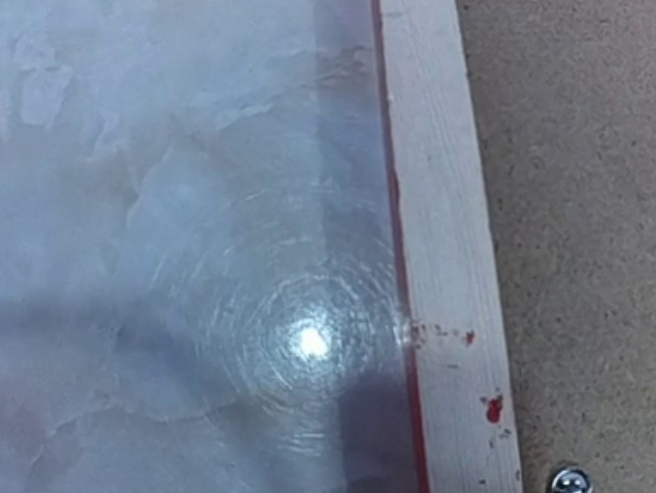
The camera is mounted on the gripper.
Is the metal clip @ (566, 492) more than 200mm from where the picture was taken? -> No
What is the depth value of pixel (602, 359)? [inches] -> About 4.0in
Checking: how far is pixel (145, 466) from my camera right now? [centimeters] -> About 11.1cm
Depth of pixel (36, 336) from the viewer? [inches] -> About 4.7in
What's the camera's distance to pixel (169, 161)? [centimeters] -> About 12.7cm
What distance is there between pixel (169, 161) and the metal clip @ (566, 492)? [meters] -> About 0.103m
